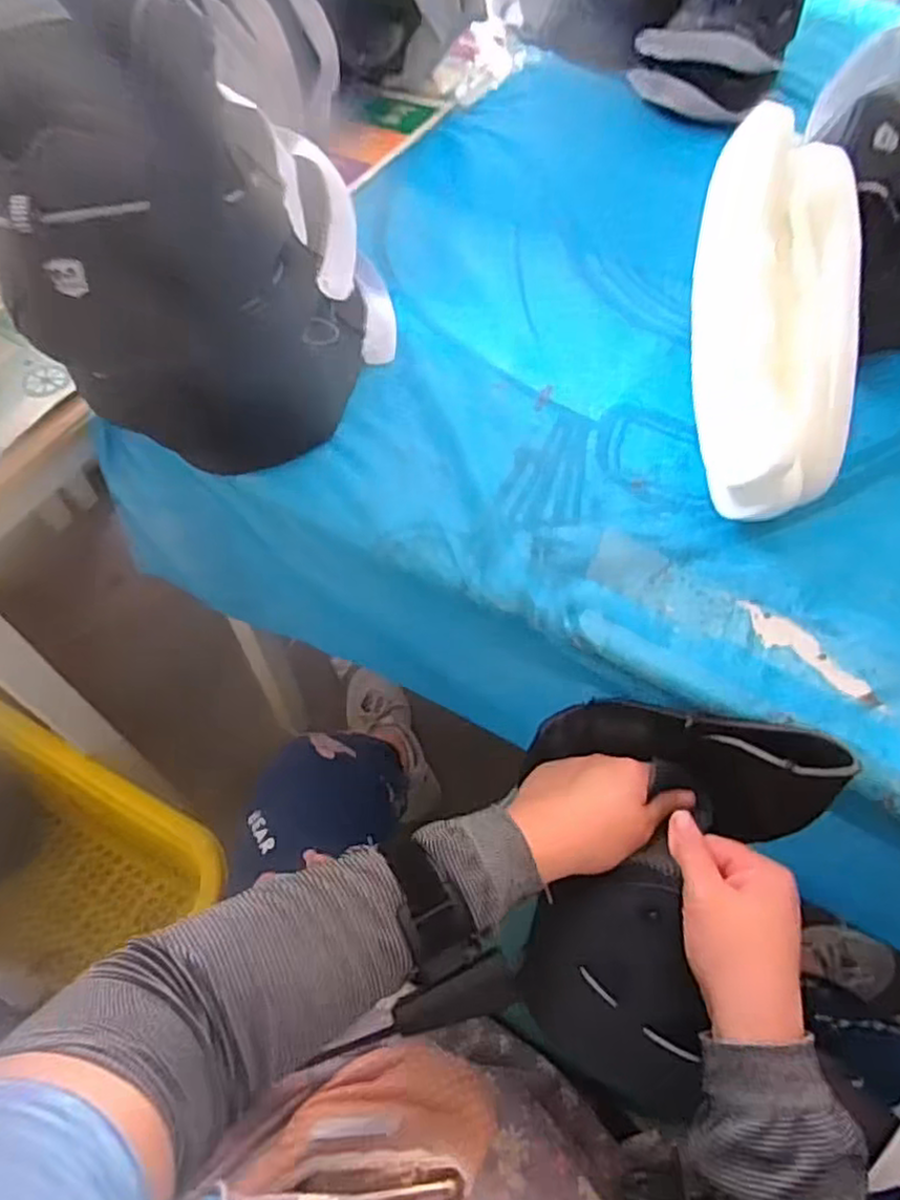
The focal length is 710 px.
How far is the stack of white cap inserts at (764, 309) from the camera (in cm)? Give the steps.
Endpoints: (767, 99), (767, 521)
Actual size ≈ 29.9 cm
Size in pixels = 521 − 99 = 422 px
Depth = focal length × actual size / size in pixels = 710 × 29.9 / 422 = 50.3 cm
